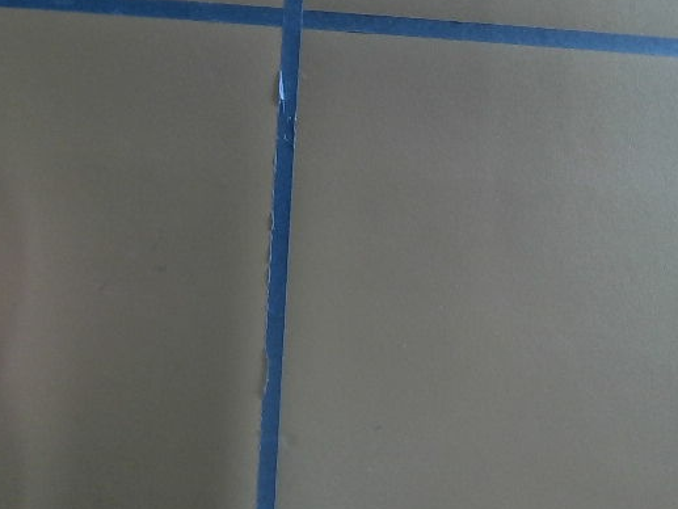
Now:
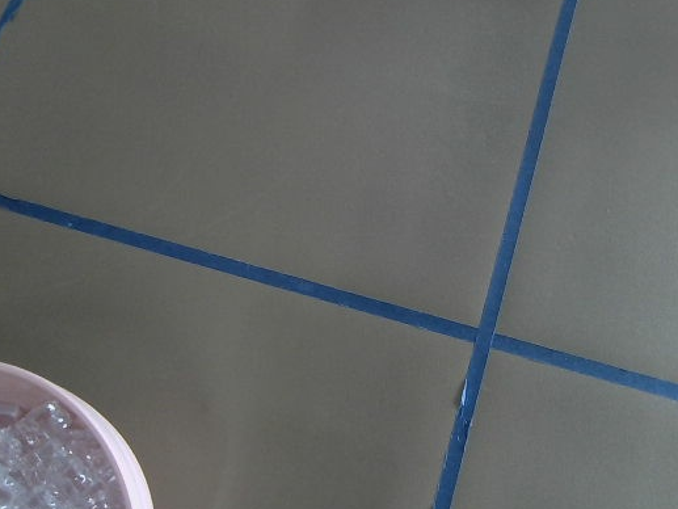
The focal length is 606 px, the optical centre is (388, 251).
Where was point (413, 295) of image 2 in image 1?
out of view
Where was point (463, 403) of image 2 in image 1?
[282, 97]
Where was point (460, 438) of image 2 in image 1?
[287, 137]
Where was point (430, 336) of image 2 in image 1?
[229, 29]
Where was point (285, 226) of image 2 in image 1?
out of view
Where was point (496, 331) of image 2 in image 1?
[304, 7]
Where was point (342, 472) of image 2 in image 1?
[163, 202]
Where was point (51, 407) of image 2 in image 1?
out of view
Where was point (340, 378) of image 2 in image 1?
[133, 100]
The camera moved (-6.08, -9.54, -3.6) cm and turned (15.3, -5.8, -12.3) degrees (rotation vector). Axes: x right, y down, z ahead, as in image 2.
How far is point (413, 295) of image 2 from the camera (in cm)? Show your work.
In image 1: out of view, so can't triangulate
Estimated depth ~ 39.8 cm
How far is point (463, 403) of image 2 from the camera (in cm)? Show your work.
In image 1: (282, 97)
Lens distortion: small
With the camera's turn undone = (282, 97) rotated by (-15.3, 5.8, 12.3) degrees = (363, 250)
Shift in y = 250 - 403 = -153 px
Pixels from centre = 250 - 251 = -1 px
Depth = (focal length * move down - pixels from centre * move ahead) / shift = (606 * (-9.54) - (-1) * (-3.6)) / (-153) = (-5781.24 - 3.6) / (-153) = -5784.84 / (-153) = 37.8 cm
